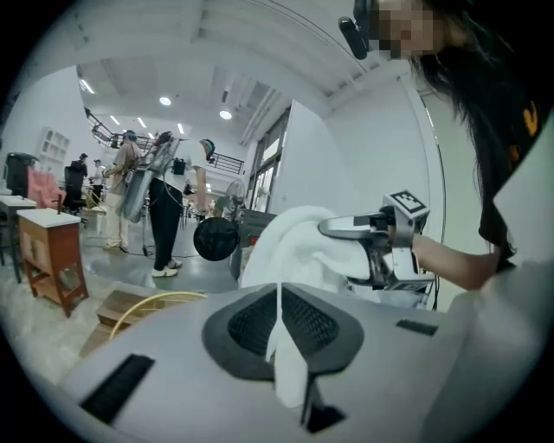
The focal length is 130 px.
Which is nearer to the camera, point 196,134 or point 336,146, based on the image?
point 336,146

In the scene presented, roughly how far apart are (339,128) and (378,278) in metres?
1.787

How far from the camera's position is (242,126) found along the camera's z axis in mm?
5615

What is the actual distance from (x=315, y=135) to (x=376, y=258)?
2098 millimetres

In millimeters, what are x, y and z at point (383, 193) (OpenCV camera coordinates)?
(857, -204, 863)

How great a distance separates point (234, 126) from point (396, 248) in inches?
297.34

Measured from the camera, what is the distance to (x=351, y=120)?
1170mm

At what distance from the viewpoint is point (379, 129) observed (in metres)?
0.887

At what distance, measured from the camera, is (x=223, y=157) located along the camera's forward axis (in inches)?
239.22

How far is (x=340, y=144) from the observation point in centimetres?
130.3

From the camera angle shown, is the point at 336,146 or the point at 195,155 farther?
the point at 336,146

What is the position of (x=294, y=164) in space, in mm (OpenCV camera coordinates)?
(305, -930, 2133)

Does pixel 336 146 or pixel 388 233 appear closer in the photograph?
pixel 388 233

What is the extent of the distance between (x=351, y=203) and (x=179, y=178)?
1591mm

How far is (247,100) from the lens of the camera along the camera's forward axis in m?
4.012

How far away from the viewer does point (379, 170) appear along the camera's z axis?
0.904 m

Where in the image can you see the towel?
(285, 246)

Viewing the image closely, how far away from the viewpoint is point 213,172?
19.499 feet
